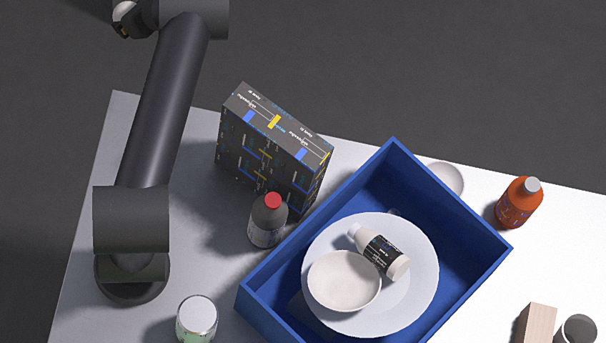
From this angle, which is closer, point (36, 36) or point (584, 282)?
point (584, 282)

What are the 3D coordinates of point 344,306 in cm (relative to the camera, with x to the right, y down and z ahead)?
(7.3, 24.2, 250.6)

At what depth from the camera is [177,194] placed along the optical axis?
266.5cm

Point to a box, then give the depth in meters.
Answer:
(271, 150), 2.453 meters

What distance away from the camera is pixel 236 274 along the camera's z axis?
8.608ft

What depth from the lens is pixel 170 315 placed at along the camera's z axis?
8.476 ft

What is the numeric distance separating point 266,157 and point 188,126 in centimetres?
27.9

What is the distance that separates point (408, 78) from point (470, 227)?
4.068 ft

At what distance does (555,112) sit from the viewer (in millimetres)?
3784

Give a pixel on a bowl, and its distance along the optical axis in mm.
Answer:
[344, 281], 2541 mm

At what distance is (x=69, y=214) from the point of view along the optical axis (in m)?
3.539

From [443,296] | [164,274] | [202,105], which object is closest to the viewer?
[164,274]

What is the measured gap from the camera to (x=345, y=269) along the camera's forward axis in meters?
2.552

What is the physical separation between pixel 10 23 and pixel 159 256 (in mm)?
1450

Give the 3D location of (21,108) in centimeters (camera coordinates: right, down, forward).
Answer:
(-72.7, -16.3, 362.2)

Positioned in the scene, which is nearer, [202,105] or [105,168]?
[105,168]

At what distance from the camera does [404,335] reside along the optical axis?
2.616 metres

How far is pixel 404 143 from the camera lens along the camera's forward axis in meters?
3.704

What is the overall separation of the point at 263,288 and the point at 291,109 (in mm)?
1151
